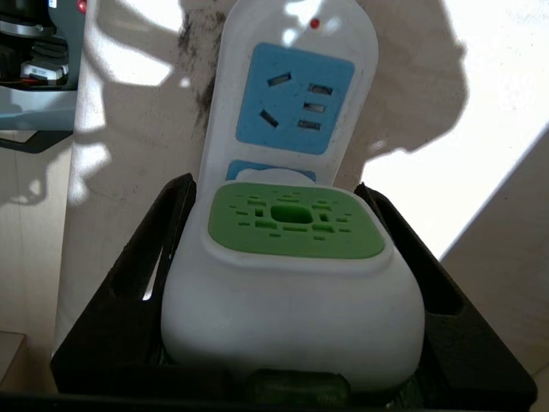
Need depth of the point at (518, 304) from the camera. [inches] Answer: 9.9 inches.
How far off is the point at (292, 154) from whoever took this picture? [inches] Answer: 5.3 inches.
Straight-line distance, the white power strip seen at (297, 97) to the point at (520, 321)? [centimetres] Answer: 24.0 centimetres.
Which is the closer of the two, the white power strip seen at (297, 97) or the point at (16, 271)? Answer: The white power strip seen at (297, 97).
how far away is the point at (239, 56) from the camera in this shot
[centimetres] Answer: 11.4 centimetres.
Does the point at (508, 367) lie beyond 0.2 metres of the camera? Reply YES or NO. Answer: NO.
